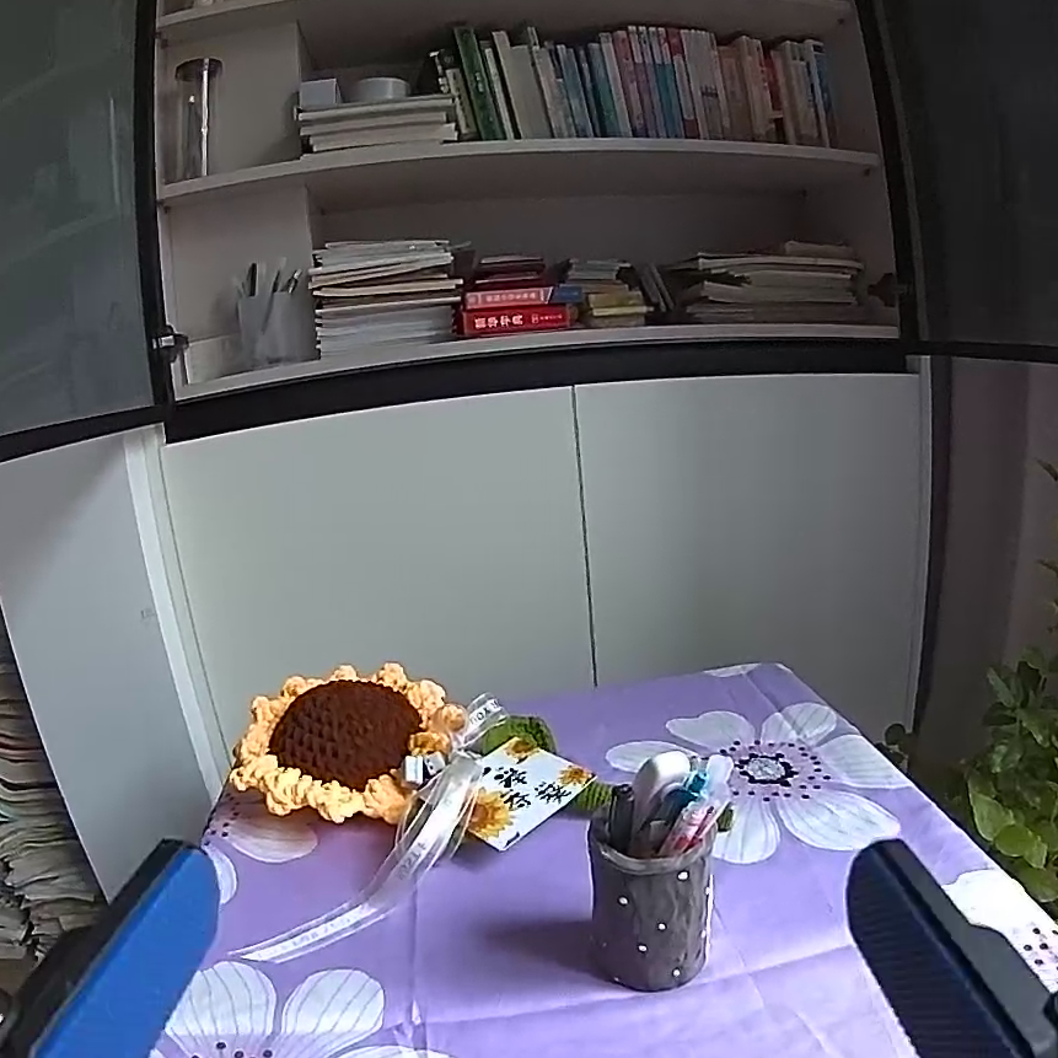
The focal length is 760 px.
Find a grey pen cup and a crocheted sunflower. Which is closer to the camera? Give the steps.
Grey pen cup: pixel (650, 906), depth ≈ 37.3 cm
Crocheted sunflower: pixel (323, 746), depth ≈ 58.1 cm
Depths: 37.3 < 58.1
Answer: grey pen cup
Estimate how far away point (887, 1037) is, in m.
0.331
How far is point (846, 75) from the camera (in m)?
0.853
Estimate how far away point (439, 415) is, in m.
0.865
